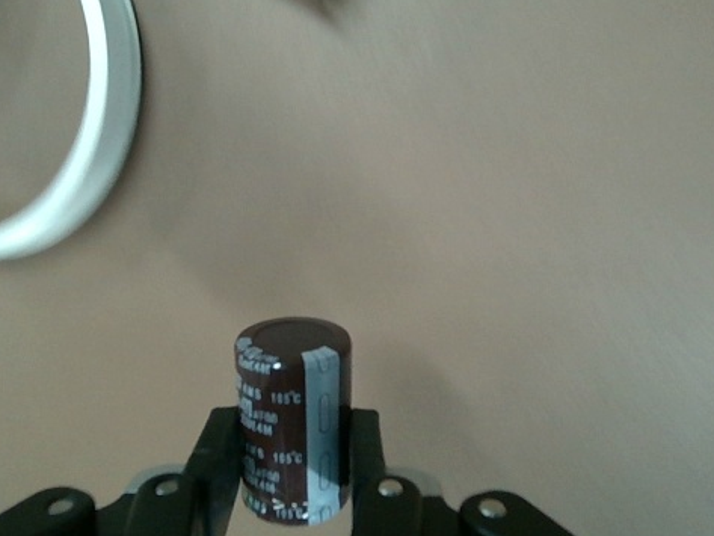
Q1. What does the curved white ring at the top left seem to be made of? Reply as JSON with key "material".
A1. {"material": "plastic"}

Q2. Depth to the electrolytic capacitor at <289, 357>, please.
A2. 5.6 inches

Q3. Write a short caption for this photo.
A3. A robot gripper holds a small printed cylinder above a plain beige surface.

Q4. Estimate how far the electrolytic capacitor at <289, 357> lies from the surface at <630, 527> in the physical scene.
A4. 6.5 inches

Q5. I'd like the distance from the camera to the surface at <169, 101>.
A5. 9.3 inches

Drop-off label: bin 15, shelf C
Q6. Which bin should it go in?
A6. Bin 15

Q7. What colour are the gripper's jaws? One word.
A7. Black

